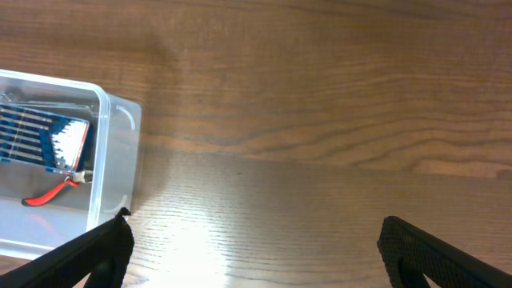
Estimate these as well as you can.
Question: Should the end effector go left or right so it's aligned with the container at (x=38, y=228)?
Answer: left

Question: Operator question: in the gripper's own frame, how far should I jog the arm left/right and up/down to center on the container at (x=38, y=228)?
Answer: Shift 12.1 inches to the left and 7.5 inches down.

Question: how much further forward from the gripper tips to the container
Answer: 8.2 inches or so.

